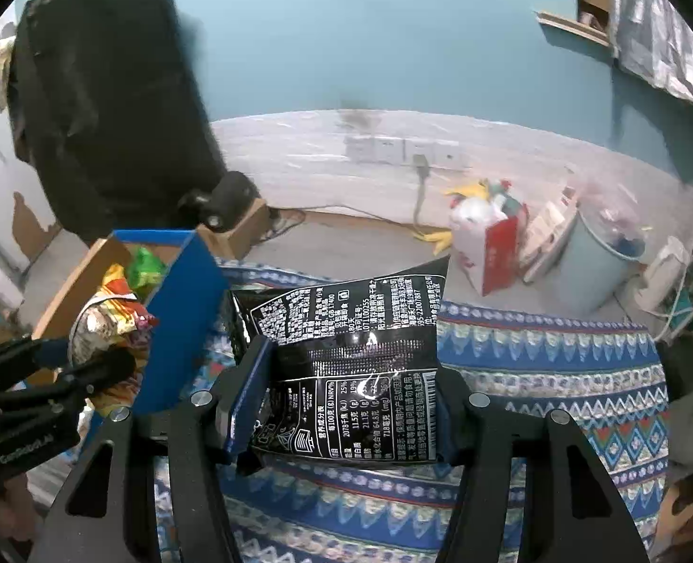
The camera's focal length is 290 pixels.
Q: which of point 127,249 and point 540,117 does the camera see from farther away
A: Point 540,117.
Q: which of point 469,272 and point 427,403 does the camera see from farther away
A: Point 469,272.
Q: which of point 231,79 and point 541,422 does the camera see from farther away
A: Point 231,79.
Q: How far does the camera sit from point 423,322 (cm)?
A: Approximately 10.3 centimetres.
Q: Distance, point 231,79 to point 127,249 (cm)?
A: Approximately 63.9 centimetres.
Q: What is the distance between point 427,403 and point 540,117, measured point to point (cm)?
A: Approximately 77.3 centimetres.
